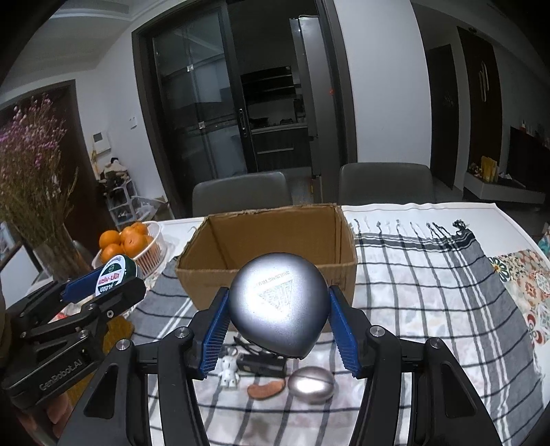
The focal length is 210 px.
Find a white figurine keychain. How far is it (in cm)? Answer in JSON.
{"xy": [229, 372], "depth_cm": 25.0}
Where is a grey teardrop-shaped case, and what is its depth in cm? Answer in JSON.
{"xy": [278, 309], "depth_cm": 9.6}
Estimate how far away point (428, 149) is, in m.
1.148
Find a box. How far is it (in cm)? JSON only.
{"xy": [272, 237], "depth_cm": 38.0}
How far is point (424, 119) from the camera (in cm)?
103.0
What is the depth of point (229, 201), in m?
0.723
